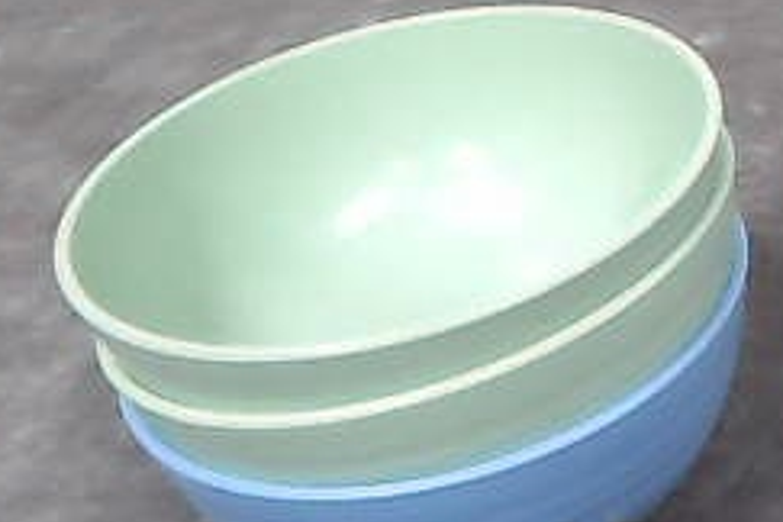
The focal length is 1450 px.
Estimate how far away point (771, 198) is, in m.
0.42
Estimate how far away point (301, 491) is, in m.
0.26
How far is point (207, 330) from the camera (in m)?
0.33
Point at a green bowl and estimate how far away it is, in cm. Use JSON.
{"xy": [397, 201], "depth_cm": 36.7}
